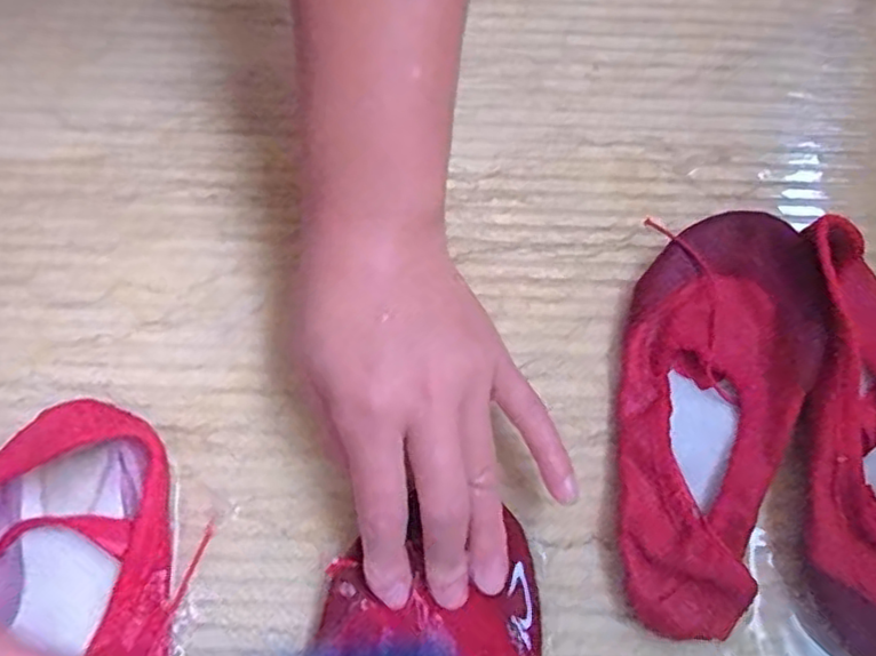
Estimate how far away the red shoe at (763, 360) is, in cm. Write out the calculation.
Edge pixels: (761, 211), (642, 624)
Physical span across the view ≈ 17.6 cm
Span in the image = √((761 − 642)² + (624 − 211)²) = 430 px
Focal length ≈ 750 px
Depth = focal length × physical span / span in the image = 750 × 17.6 / 430 = 30.7 cm
